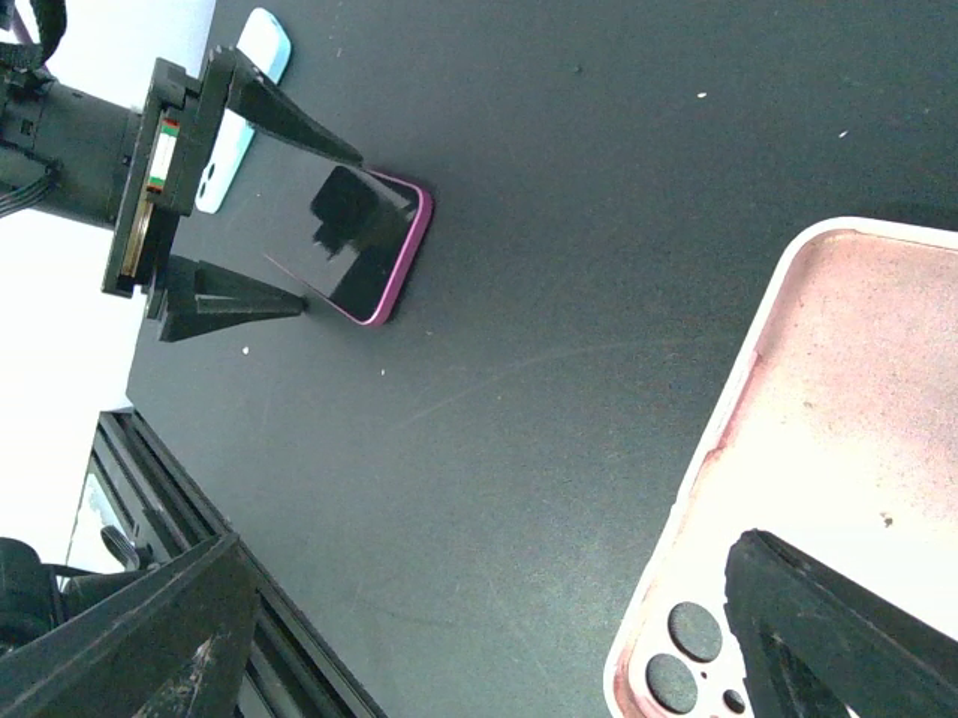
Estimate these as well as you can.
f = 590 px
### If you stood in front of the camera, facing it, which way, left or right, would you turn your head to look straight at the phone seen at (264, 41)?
Right.

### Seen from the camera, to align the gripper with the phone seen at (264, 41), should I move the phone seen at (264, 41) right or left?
Right.

